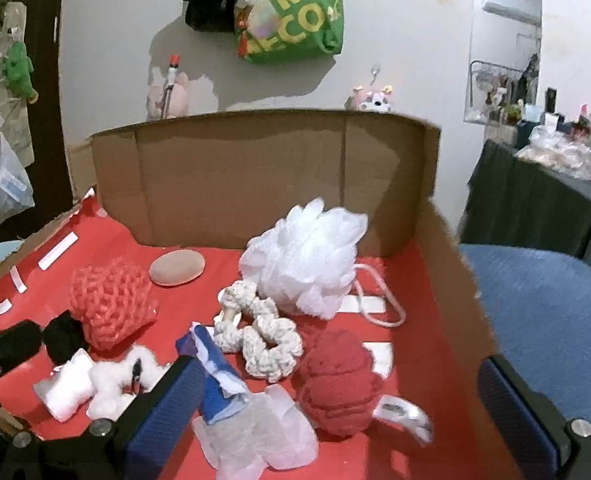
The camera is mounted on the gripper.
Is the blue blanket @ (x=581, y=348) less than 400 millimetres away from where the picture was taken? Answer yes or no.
yes
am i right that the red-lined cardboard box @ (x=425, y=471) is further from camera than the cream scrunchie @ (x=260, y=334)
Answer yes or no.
no
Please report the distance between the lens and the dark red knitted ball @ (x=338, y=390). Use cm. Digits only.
14.9
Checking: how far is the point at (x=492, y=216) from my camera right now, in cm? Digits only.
94.8
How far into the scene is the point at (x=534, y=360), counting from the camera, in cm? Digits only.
18.3
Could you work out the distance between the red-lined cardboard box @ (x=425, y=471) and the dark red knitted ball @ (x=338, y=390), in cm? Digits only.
6.3
